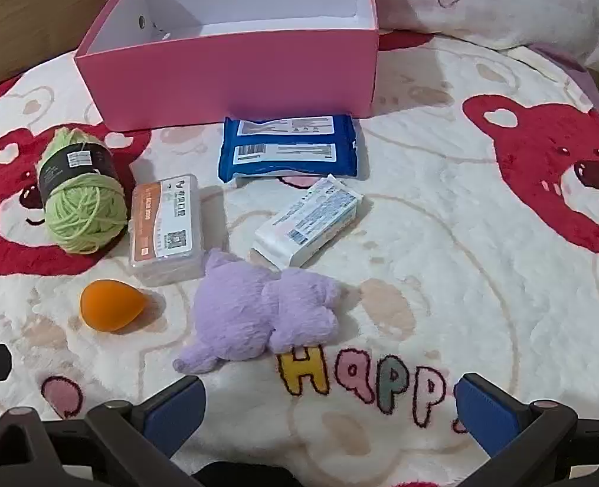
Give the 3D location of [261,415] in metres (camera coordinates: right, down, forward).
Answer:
(-0.026, 0.112, 0.274)

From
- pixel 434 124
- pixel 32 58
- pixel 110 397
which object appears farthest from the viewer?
pixel 32 58

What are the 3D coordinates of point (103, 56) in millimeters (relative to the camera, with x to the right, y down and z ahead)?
(-183, -176, 354)

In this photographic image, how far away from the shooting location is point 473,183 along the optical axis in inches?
14.73

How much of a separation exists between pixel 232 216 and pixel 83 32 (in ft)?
1.348

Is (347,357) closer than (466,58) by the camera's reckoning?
Yes

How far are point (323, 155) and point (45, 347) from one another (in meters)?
0.286

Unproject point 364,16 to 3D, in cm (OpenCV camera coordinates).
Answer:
(6.8, -25.6, 44.3)

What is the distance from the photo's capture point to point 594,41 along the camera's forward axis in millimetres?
452

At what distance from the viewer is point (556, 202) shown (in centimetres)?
35.8

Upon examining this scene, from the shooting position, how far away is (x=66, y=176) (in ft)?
1.075

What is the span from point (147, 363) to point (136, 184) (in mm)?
187

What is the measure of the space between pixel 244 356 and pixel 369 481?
116 millimetres

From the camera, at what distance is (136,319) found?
1.060 ft

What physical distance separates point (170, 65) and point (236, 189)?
0.135m

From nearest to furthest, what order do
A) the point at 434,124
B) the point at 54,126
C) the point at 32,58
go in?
the point at 434,124, the point at 54,126, the point at 32,58

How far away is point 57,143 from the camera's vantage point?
1.142ft

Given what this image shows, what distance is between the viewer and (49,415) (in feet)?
0.896

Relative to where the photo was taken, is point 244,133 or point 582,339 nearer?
point 582,339

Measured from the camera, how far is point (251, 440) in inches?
10.40

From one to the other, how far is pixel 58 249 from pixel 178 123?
0.583 ft

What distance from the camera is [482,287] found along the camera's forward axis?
0.316 meters
